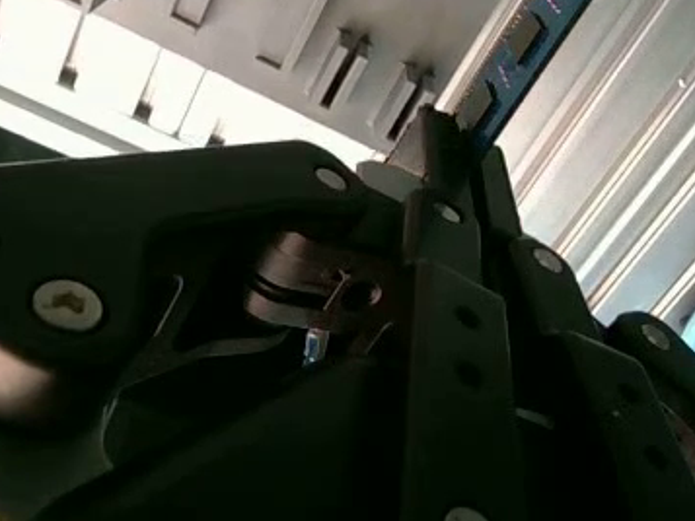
Relative to the camera, the surface at [180, 102] sits at a depth of 39.6 cm.
The depth of the surface at [335, 16] is 36.2 cm.
The surface at [69, 378] appears at a camera distance of 7.2 cm.
